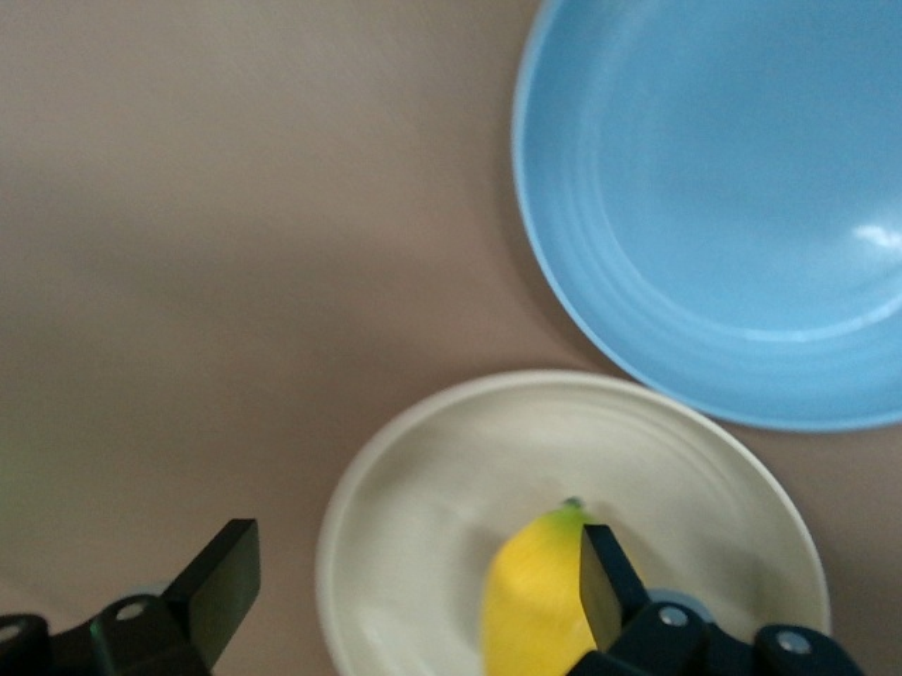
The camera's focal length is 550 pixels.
gripper cam: up or down to line up with the yellow lemon at [533, 599]?
1. up
2. down

2

how far forward along the approach axis is the yellow lemon at [533, 599] relative to the finger tips

19mm

Can you confirm the jaws are lined up with the beige plate at [409, 480] to within 20mm?
1. Yes
2. No

1

remaining TCP advance to the beige plate at [409, 480]?
1. 20mm
2. 45mm
3. 67mm
4. 30mm

3

Find the left/right offset of the yellow lemon at [533, 599] relative to the tips of the gripper.
1. left: 37mm
2. right: 37mm

2

